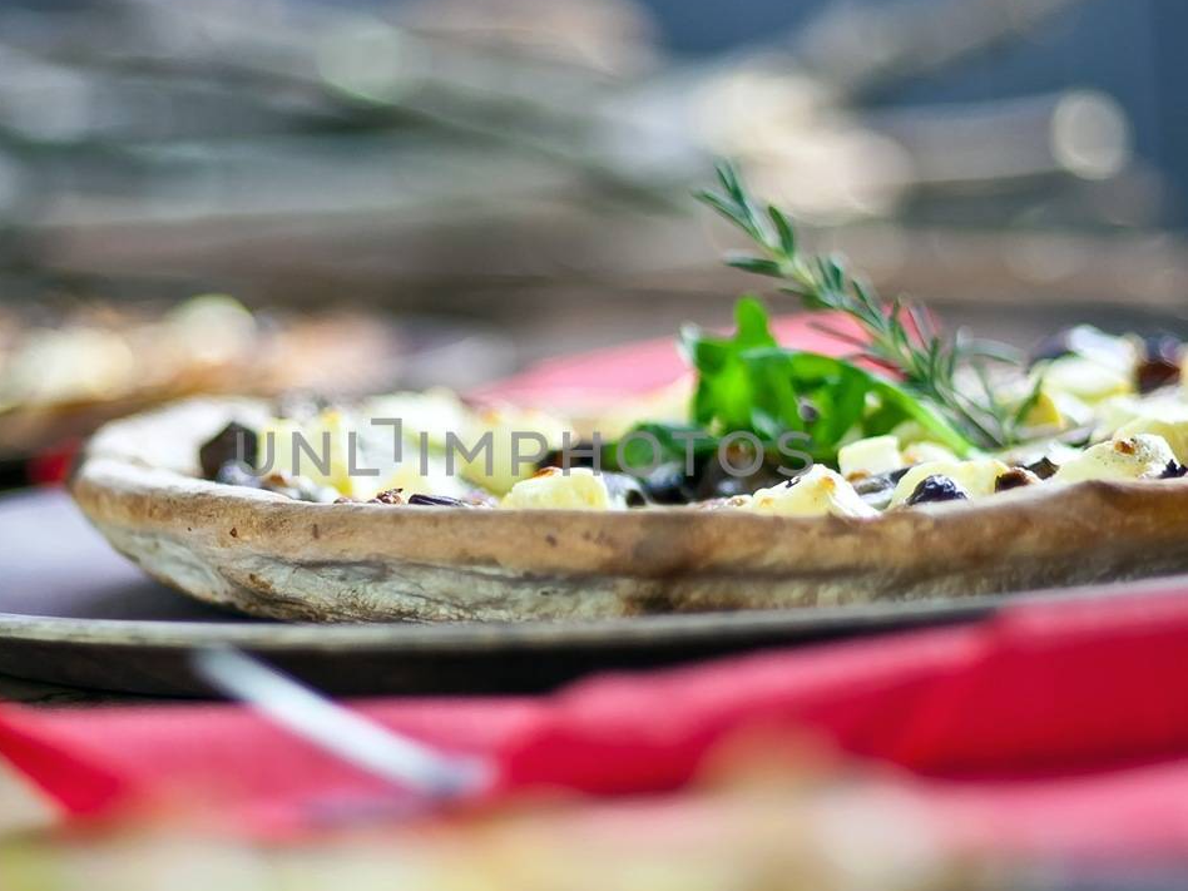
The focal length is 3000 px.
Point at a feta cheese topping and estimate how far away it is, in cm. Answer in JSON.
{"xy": [810, 498], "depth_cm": 63.1}
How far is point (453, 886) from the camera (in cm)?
45.4
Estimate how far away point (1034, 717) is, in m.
0.53
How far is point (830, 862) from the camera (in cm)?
44.8
